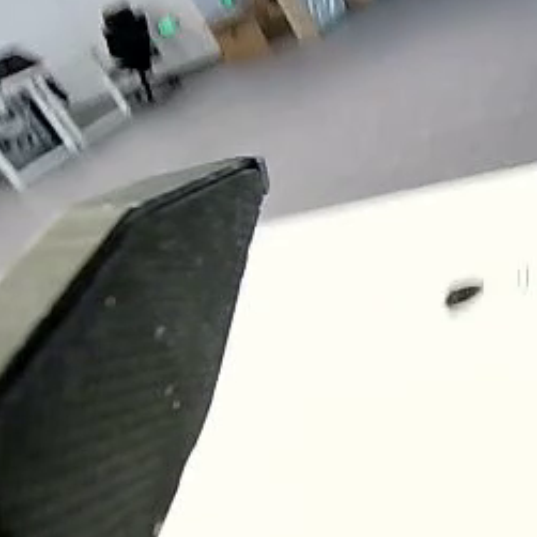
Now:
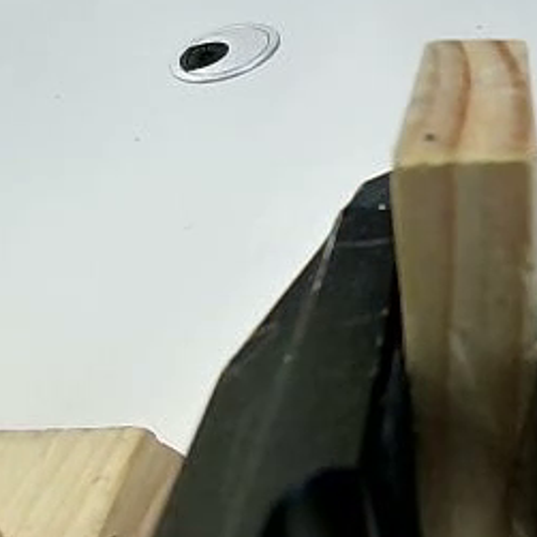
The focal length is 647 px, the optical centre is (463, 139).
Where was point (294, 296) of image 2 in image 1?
on the gripper
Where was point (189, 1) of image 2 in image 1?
[438, 232]
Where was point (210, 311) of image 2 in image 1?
out of view
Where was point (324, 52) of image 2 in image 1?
out of view
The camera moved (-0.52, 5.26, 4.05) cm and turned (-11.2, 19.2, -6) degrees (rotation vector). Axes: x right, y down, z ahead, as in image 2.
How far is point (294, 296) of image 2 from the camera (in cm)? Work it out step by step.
Match in image 1: it moves with the camera, so can't triangulate
Depth by eye ≈ 6.5 cm
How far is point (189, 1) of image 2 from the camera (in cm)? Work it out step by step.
Match in image 1: (438, 232)
Lens distortion: small
With the camera's turn undone = (438, 232) rotated by (11.2, -19.2, 6) degrees = (207, 91)
Disparity in y = 91 - 1 = 90 px
Pixels from centre = 91 - 139 = -48 px
Depth = (focal length * move down - pixels from centre * move ahead) / disparity = (647 * 5.26 - (-48) * 4.05) / 90 = (3403.22 - (-194.4)) / 90 = 3597.62 / 90 = 40.0 cm
